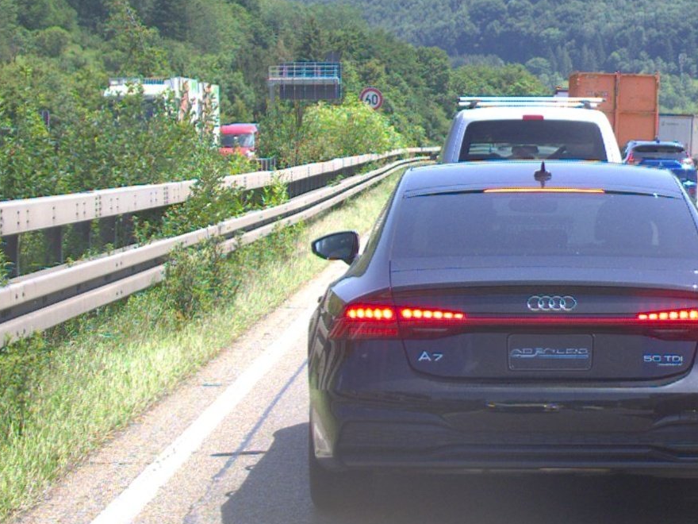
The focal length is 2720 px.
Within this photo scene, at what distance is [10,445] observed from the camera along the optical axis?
38.6 ft

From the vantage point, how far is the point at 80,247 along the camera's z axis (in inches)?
725

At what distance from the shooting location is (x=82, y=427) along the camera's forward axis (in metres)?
12.9

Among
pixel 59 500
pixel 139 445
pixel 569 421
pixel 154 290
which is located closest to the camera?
pixel 569 421

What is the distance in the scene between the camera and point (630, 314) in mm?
9683

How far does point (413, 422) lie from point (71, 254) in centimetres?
874

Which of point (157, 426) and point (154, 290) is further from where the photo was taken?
point (154, 290)

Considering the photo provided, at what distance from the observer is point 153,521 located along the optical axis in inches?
437

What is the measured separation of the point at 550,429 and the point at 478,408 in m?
0.28

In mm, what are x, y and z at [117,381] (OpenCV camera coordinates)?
(-1252, 643, 14880)

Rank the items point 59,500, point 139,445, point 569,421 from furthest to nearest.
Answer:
point 139,445
point 59,500
point 569,421

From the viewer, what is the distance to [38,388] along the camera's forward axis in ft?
41.1

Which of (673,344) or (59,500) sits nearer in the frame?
(673,344)

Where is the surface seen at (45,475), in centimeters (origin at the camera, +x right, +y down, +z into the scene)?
(-128, 89, 1157)

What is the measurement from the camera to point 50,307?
597 inches

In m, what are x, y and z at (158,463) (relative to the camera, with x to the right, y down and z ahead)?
(-0.90, 0.94, 12.91)

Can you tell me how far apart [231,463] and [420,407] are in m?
3.47

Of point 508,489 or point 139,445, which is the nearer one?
point 508,489

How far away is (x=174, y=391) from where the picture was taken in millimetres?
15645

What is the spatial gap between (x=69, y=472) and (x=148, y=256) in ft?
23.3

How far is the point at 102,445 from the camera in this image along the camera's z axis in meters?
12.9

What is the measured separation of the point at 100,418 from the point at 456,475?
393 cm

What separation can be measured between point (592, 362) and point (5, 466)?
9.50 ft
